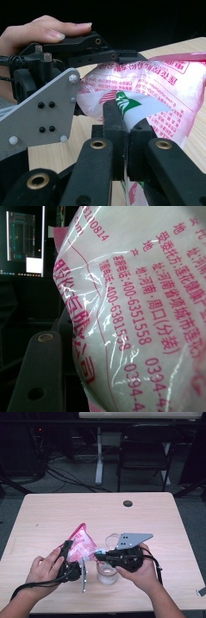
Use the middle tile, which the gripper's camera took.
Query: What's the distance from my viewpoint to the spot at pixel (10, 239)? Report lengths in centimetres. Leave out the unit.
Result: 240.3
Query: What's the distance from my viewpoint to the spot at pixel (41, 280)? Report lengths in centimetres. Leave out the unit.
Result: 245.5
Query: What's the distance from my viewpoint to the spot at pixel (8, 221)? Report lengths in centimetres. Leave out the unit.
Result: 234.7
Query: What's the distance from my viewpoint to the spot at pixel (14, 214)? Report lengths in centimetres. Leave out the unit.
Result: 232.9
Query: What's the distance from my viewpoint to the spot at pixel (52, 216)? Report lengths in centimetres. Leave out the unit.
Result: 235.6
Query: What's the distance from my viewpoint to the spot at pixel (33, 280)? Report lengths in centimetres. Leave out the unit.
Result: 245.1
